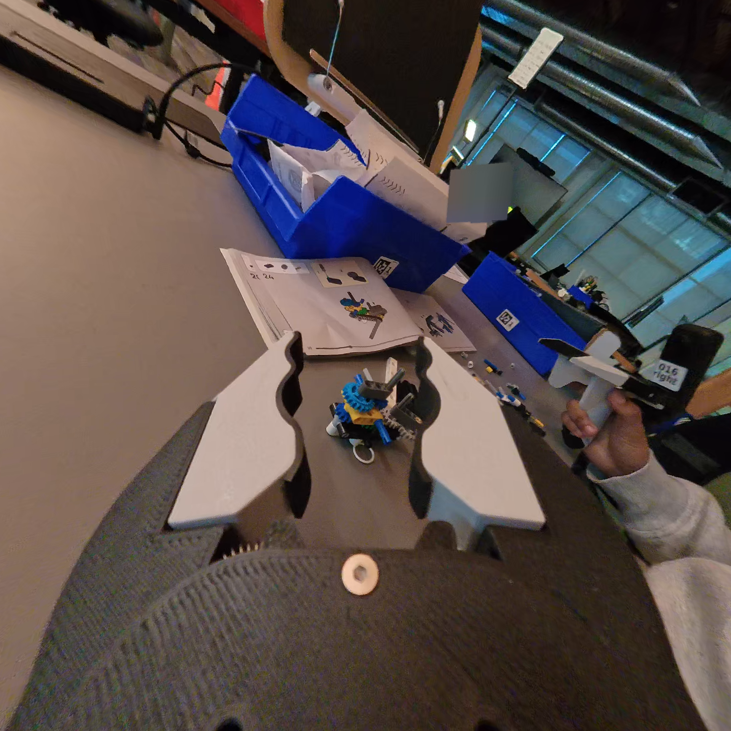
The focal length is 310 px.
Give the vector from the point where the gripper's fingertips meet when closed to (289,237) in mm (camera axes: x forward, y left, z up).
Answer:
(134, 71, 105)

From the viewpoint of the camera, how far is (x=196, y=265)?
23.6 centimetres

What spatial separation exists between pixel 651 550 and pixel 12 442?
0.587 metres

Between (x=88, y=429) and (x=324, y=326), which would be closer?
(x=88, y=429)

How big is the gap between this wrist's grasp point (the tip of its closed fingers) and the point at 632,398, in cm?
39.8

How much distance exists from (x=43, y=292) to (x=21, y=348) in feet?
0.126

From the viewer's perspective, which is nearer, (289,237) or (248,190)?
(289,237)

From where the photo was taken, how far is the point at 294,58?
1.152 feet

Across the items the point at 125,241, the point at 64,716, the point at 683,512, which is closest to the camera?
the point at 64,716

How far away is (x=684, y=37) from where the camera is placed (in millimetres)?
3206

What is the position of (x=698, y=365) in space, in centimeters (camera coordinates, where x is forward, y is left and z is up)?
(36.3, -39.4, 0.0)

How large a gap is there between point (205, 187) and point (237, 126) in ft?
0.325

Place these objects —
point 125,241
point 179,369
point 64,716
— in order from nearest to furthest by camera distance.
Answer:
point 64,716 < point 179,369 < point 125,241

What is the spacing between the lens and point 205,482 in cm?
6.9

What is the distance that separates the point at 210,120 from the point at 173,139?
176 millimetres

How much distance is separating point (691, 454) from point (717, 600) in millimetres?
1846

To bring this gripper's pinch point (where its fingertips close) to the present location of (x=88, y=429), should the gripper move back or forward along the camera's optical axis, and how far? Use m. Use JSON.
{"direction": "back", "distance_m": 0.024}

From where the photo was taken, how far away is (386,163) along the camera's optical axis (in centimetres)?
29.8

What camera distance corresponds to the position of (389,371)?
0.940ft

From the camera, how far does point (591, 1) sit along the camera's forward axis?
3.746 meters

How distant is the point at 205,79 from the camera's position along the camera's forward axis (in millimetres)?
3136

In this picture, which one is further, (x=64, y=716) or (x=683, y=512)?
(x=683, y=512)

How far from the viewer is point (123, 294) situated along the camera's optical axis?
7.13 inches

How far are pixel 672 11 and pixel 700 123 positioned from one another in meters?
1.128

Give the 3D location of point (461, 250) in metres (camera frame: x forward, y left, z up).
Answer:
(0.451, -0.141, 0.169)

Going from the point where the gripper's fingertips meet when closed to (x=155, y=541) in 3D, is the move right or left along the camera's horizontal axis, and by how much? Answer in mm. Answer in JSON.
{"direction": "left", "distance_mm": 40}

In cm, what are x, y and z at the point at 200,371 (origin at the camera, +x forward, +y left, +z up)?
(17.8, 9.6, -0.3)
